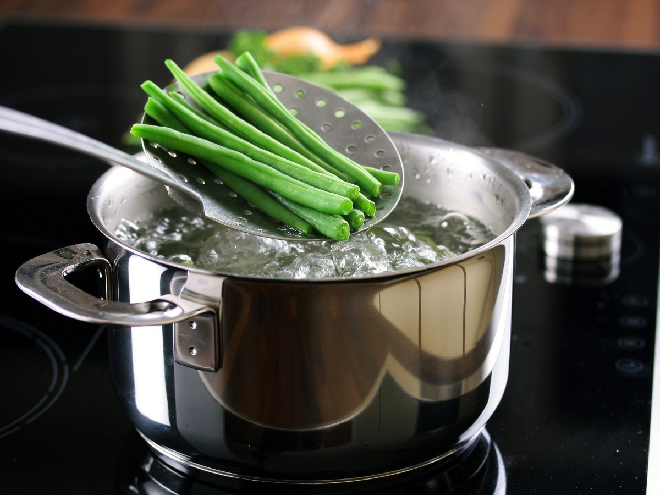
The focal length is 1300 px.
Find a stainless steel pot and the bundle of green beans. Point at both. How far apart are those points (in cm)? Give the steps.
Stainless steel pot: at (309, 336), depth ≈ 51.6 cm
Bundle of green beans: at (263, 149), depth ≈ 61.1 cm
Difference in the image plane ≈ 8.5 cm
Depth difference = 61.1 − 51.6 = 9.5 cm
Straight-line distance = √(difference in the image plane² + depth difference²) = √(8.5² + 9.5²) = 12.7 cm
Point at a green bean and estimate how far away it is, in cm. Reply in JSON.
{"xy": [245, 168], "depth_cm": 59.6}
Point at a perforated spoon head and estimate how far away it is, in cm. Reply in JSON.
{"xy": [314, 116], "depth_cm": 66.5}
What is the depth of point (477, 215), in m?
0.65
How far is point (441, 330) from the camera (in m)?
0.53
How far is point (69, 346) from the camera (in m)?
0.68
